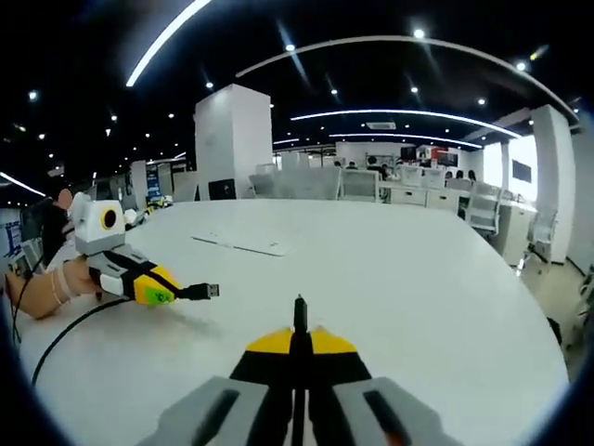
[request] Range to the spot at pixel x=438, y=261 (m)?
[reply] 0.277 metres.
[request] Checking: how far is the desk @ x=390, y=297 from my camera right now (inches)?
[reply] 8.2 inches.
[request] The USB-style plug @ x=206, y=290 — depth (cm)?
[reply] 16.5 centimetres.
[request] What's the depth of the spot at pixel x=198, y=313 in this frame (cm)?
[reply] 19.5 centimetres.
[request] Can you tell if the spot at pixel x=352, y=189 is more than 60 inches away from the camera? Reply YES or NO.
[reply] YES.
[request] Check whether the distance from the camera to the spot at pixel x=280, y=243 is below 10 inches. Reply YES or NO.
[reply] NO.
